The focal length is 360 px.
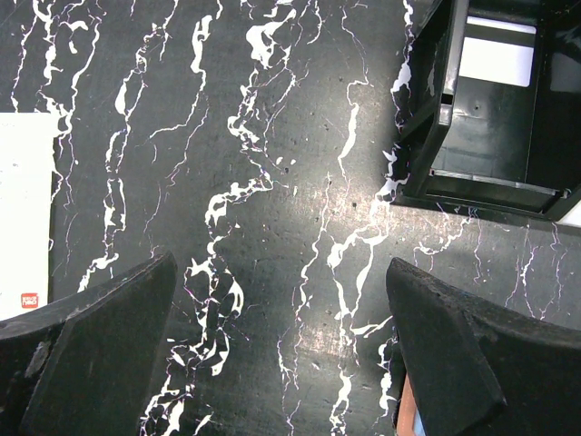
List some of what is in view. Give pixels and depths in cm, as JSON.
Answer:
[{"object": "white paper", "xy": [23, 209], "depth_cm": 29.7}]

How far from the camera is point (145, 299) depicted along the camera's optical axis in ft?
0.39

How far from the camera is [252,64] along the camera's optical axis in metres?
0.30

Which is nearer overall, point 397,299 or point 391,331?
point 397,299

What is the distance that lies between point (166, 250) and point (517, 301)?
11.56 inches

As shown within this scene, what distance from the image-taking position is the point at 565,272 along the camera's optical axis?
0.29 metres

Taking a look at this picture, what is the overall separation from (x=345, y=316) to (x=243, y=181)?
140 mm

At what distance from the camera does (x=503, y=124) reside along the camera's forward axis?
296 millimetres

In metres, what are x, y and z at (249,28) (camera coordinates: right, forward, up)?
(-0.030, 0.307, 0.167)

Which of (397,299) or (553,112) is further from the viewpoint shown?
(553,112)

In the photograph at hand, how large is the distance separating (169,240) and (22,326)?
0.23 meters

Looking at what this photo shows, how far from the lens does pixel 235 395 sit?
0.29m

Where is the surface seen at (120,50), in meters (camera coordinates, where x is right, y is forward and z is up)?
(-0.143, 0.307, 0.148)

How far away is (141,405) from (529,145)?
1.090 feet

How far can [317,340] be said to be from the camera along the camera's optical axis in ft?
0.95

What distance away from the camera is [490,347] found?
0.07 metres

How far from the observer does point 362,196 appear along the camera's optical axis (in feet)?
0.97

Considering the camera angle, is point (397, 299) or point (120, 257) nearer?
point (397, 299)
